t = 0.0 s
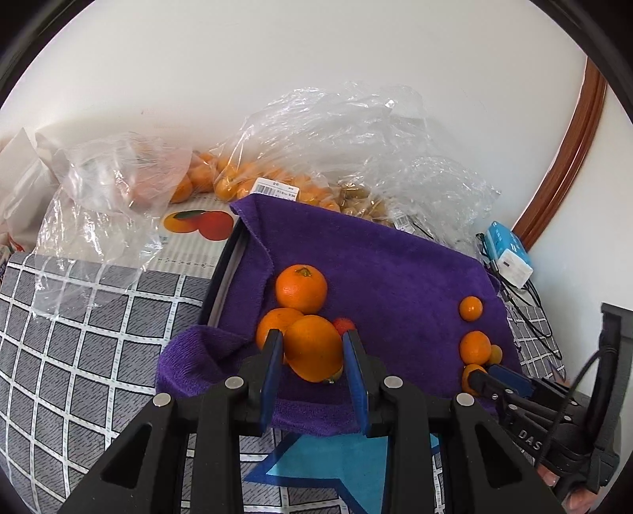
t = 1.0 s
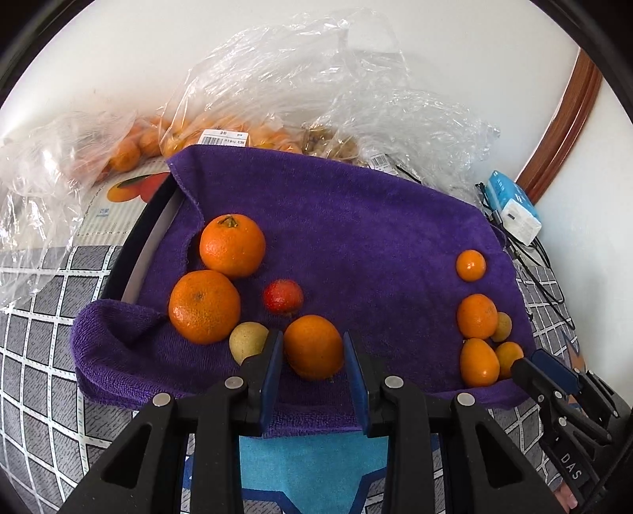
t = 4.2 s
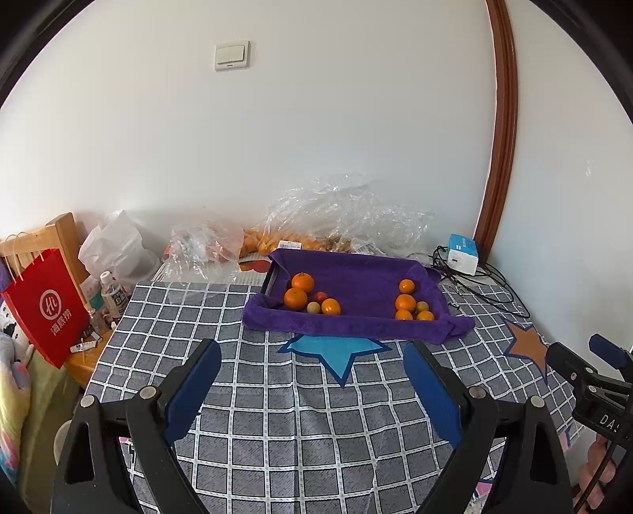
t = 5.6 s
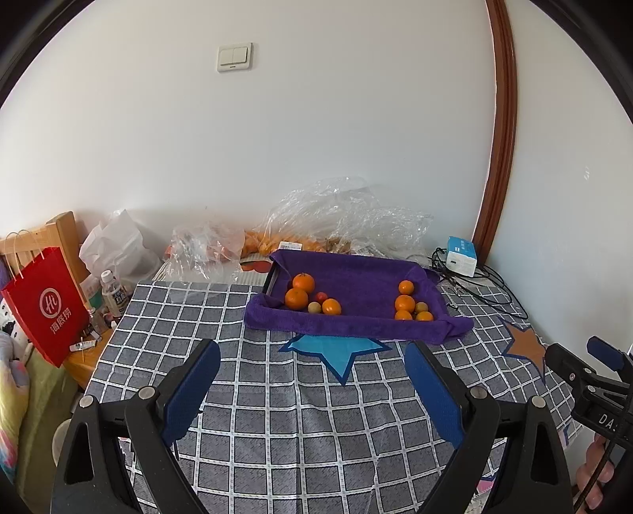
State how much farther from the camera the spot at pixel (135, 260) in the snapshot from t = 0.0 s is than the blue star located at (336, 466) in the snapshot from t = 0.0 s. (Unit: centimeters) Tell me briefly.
Estimated 4.6 centimeters.
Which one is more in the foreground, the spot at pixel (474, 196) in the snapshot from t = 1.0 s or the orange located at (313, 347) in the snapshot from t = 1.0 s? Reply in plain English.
Looks like the orange located at (313, 347) in the snapshot from t = 1.0 s.
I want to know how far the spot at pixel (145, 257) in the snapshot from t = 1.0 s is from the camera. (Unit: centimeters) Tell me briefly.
About 13.7 centimeters.
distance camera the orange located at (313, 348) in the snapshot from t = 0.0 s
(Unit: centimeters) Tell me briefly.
Estimated at 11.4 centimeters.
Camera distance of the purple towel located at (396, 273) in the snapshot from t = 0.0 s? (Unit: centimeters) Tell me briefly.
It's about 27.4 centimeters away.
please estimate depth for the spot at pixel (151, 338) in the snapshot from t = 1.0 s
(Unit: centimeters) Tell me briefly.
11.5 centimeters or so.
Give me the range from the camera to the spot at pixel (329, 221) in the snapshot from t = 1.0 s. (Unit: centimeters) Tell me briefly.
I'd estimate 20.6 centimeters.
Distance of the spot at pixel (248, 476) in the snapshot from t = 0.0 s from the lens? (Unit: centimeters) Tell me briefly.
It's roughly 11.2 centimeters from the lens.
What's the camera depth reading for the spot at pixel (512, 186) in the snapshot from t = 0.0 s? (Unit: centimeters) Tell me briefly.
39.7 centimeters from the camera.
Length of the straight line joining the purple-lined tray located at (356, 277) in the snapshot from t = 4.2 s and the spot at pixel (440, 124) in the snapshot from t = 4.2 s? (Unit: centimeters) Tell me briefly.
About 50.3 centimeters apart.
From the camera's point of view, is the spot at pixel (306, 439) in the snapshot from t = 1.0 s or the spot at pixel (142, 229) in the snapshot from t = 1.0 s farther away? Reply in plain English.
The spot at pixel (142, 229) in the snapshot from t = 1.0 s, I'd say.
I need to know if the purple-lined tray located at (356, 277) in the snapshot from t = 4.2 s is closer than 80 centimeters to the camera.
Yes.
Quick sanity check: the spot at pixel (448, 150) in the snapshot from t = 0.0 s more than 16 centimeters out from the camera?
Yes.
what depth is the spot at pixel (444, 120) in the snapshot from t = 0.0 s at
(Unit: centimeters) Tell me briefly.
Around 30.6 centimeters.
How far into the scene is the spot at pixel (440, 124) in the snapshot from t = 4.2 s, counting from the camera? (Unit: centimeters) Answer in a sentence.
The camera is 51.9 centimeters from the spot at pixel (440, 124) in the snapshot from t = 4.2 s.
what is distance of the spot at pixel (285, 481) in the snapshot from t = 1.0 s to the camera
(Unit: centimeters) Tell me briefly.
9.6 centimeters or so.
